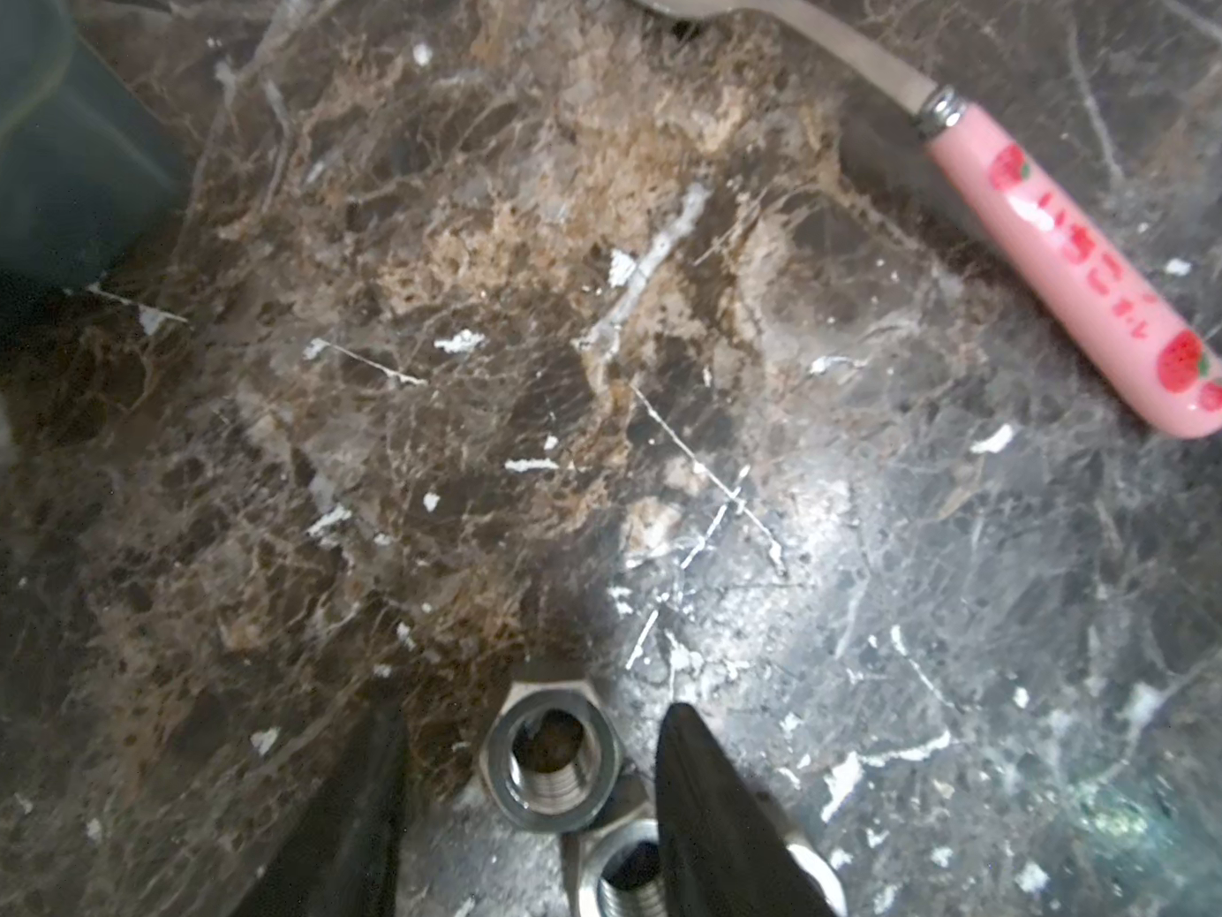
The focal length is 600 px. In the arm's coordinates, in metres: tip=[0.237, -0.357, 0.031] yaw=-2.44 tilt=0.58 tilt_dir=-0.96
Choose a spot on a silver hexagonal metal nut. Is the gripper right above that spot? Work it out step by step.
Silver hexagonal metal nut: pixel (547, 759)
Where the gripper would land: (522, 720)
Offset right in the image ≈ 0.005 m
Offset up in the image ≈ -0.012 m
Image right, in the arm's axes = (cos(yaw), sin(yaw)) = (cos(-2.44), sin(-2.44)) = (-0.764, -0.645)
Image up, in the arm's axes = (-sin(yaw), cos(yaw)) = (0.645, -0.764)
Move = offset right × image right + offset up × image up = 0.005 × (-0.764, -0.645) + (-0.012) × (0.645, -0.764) = (-0.012, 0.006) m
Goal = tip + move = (0.237, -0.357) + (-0.012, 0.006) = (0.225, -0.351) m
Length of the move = √((-0.012)² + 0.006²) = 0.013 m
Lined up (within 0.02 m)? 0.013 < 0.02, so yes
